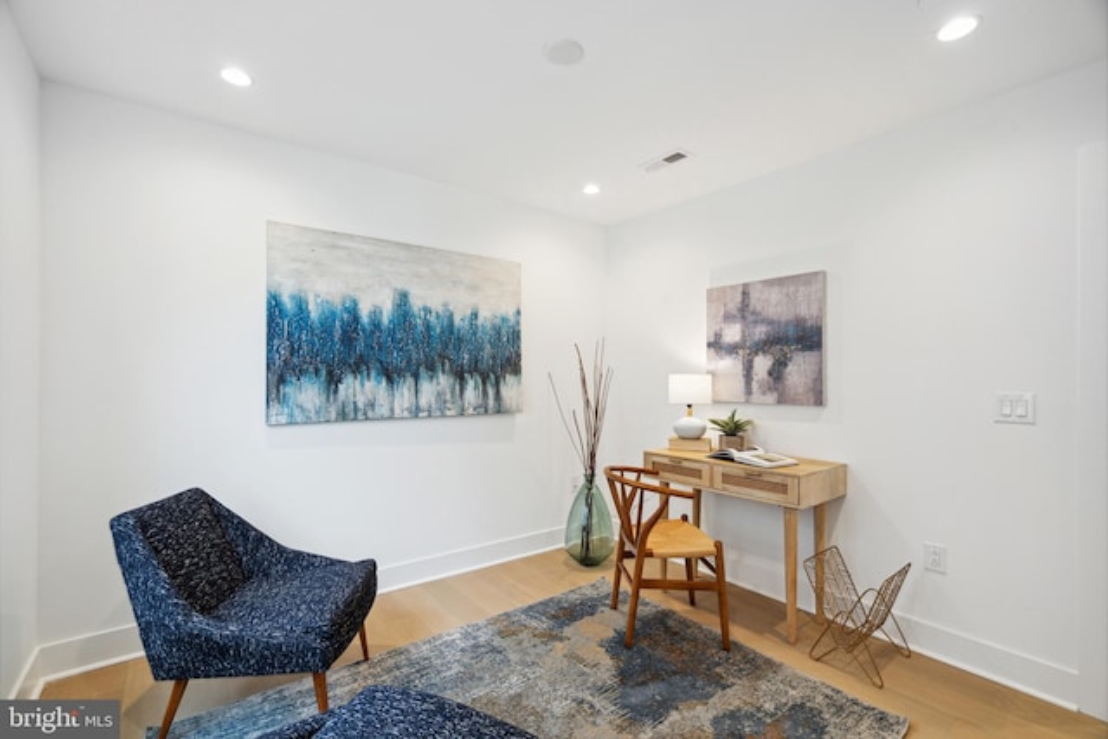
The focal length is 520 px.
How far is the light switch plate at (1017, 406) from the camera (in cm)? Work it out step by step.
Edges: (995, 408), (1035, 408)
Real size ≈ 17.1 cm
Size in pixels = 1035 - 995 = 40 px
Distance from the camera = focal length · real size / size in pixels = 520 · 17.1 / 40 = 222.3 cm
